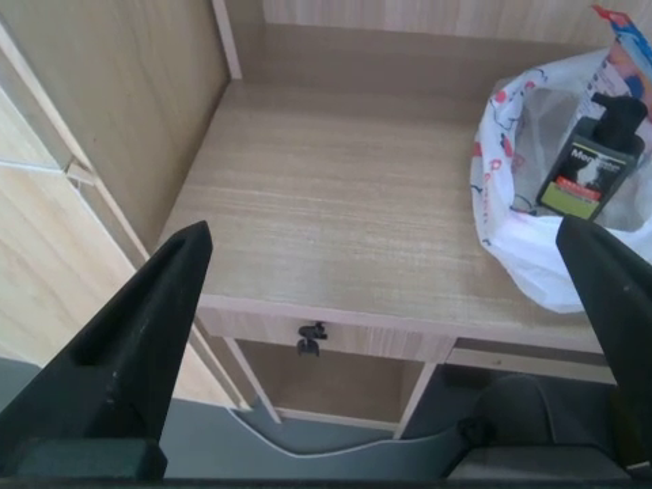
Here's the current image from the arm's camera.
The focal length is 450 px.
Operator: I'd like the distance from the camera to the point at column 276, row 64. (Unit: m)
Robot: roughly 0.642 m
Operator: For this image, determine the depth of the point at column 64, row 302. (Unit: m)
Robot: roughly 0.631 m
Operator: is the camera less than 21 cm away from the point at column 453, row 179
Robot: no
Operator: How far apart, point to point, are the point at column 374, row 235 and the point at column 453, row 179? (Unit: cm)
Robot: roughly 12.3 cm
